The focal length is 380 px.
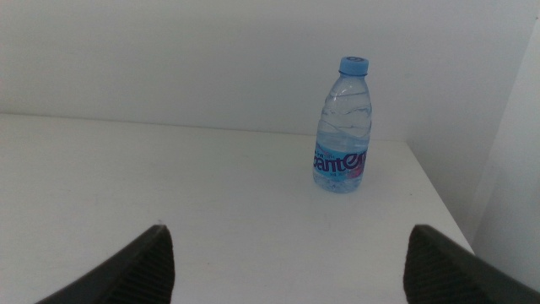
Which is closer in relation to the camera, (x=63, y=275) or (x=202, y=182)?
(x=63, y=275)

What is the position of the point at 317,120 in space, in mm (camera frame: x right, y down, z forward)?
(80, -52, 644)

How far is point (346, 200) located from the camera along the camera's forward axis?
483mm

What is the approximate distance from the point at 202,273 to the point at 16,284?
15.5 centimetres

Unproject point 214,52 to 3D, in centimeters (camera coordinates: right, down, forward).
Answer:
(-8.7, -15.4, 60.0)

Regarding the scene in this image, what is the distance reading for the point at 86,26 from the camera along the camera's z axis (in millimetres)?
591

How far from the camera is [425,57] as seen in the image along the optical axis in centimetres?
58.6

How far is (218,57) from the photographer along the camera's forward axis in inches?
23.77

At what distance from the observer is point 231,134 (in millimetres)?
631

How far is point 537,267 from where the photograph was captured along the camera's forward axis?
0.50 meters

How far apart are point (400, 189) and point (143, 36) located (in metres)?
0.45

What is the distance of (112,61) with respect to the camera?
24.21 inches

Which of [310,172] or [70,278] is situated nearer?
[70,278]

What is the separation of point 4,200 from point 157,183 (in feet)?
0.53

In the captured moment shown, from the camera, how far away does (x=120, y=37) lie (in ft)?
1.96

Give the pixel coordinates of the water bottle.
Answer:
(342, 127)

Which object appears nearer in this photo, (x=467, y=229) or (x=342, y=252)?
(x=342, y=252)

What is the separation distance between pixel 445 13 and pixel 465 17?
0.03m
